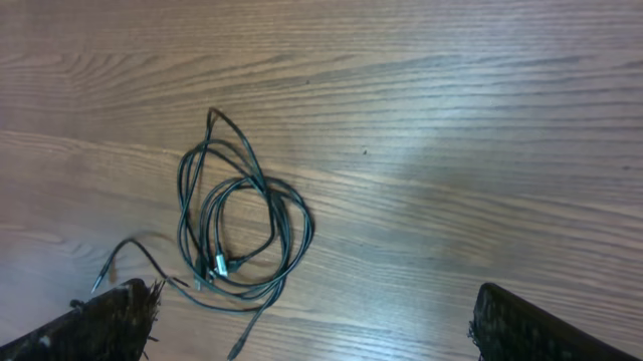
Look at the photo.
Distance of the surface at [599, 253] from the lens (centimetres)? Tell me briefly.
Looks like 27.5 cm.

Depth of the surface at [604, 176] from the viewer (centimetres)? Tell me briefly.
Around 26.8 cm.

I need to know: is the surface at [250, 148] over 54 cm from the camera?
no

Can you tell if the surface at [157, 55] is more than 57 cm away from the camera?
no

